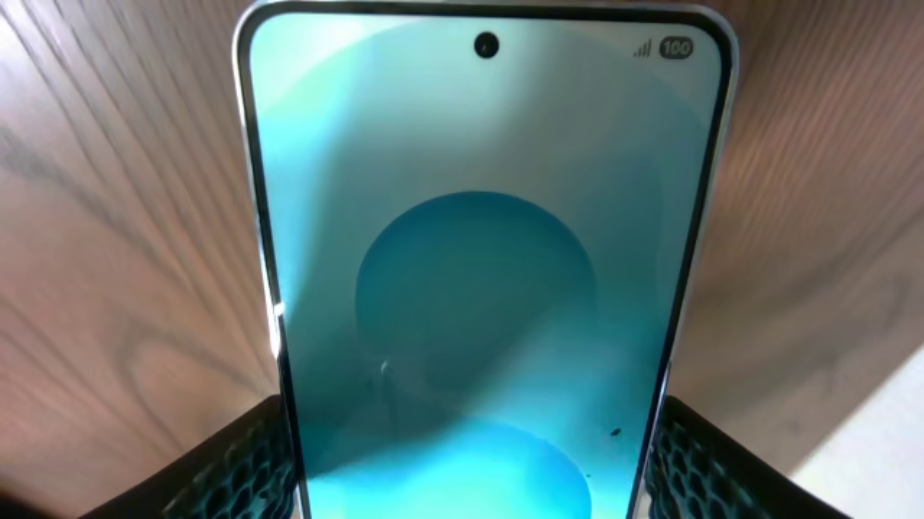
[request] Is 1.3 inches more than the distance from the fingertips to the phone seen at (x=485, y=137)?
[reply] no
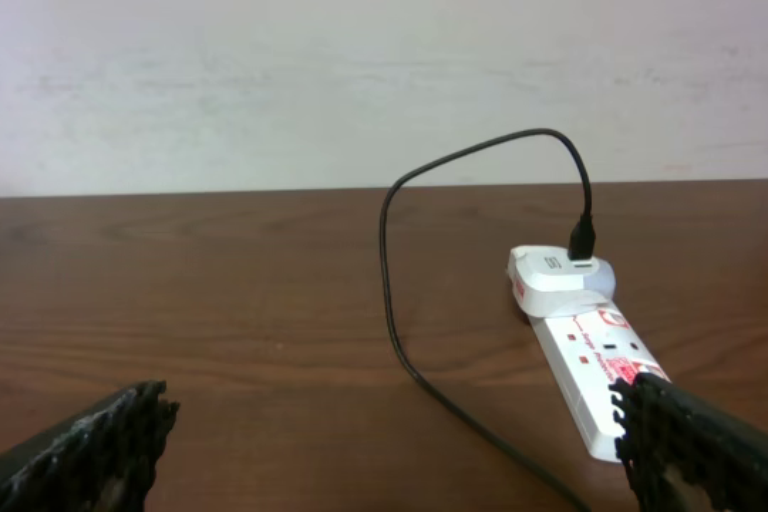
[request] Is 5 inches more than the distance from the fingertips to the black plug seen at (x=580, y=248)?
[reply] no
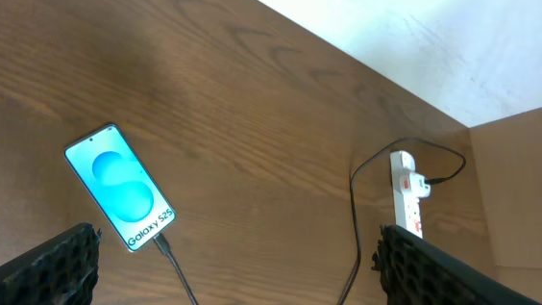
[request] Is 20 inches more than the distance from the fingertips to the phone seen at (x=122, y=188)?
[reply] yes
